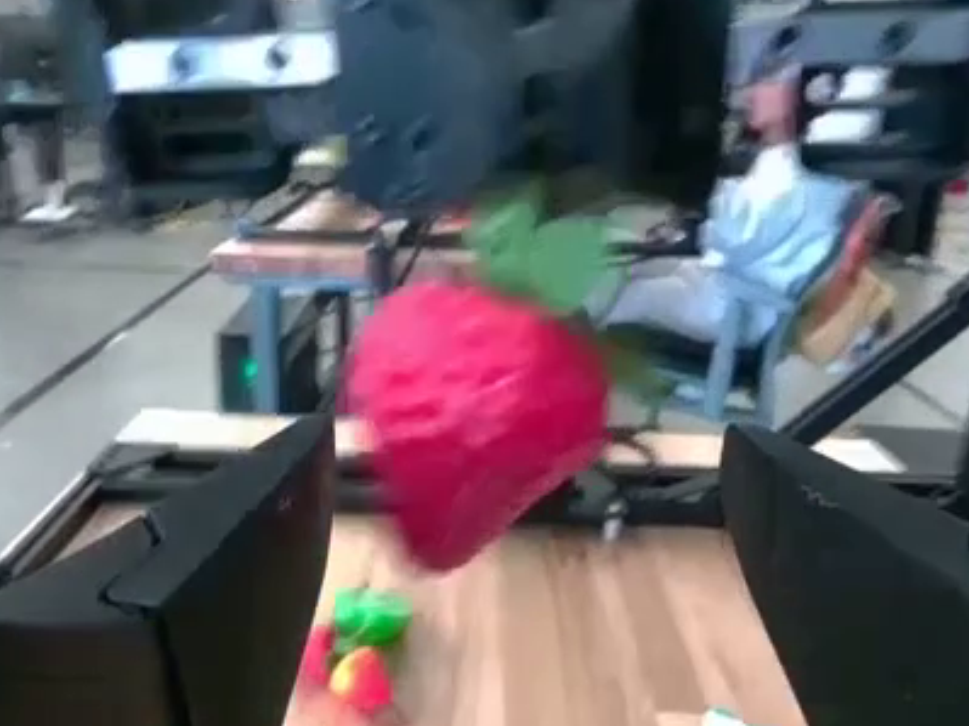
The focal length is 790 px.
0.044 m wide hole, the red strawberry near <477, 387> pass or not
1. Yes
2. No
1. Yes
Camera-to-red strawberry near <477, 387> range?
1. 0.087 m
2. 0.178 m
1. 0.087 m
